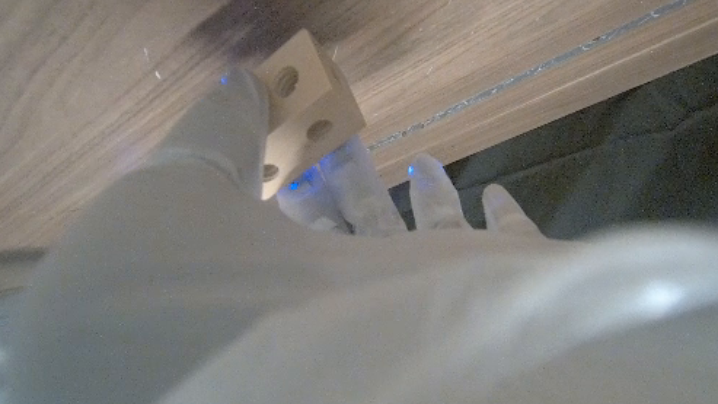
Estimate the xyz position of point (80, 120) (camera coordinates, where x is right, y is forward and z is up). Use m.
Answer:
(-0.157, 0.202, 0.042)

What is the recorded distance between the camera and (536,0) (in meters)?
0.21

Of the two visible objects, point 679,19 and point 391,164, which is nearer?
point 679,19

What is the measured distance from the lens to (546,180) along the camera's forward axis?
54.7 centimetres

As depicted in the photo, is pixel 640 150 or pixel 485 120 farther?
pixel 640 150

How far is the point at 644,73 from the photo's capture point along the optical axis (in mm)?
426

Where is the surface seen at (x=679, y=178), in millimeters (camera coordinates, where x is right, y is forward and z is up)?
(501, 466, 34)

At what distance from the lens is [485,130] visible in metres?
0.46

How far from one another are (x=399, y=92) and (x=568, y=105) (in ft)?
1.10

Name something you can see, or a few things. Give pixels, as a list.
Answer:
- square-cut block (300, 101)

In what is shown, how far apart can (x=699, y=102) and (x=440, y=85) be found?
0.48 meters

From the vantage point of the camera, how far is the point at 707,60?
0.44m

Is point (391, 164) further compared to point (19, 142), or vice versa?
point (391, 164)

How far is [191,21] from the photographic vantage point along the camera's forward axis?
15.6 cm

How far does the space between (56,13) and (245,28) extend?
0.225ft

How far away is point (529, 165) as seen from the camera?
55.9 cm

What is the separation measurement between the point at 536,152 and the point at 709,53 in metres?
0.25

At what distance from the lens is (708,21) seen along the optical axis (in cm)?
31.6
